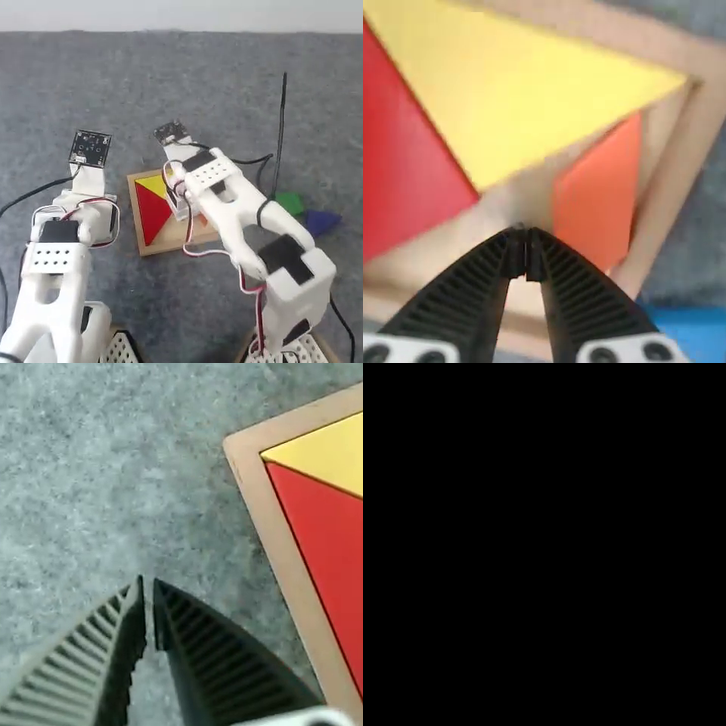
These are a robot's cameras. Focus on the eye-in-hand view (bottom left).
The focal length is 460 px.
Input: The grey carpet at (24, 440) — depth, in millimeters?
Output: 177 mm
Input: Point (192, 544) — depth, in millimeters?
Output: 168 mm
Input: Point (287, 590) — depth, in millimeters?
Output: 158 mm
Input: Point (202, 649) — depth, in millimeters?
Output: 102 mm
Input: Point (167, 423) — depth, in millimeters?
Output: 173 mm
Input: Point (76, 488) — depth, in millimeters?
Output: 174 mm
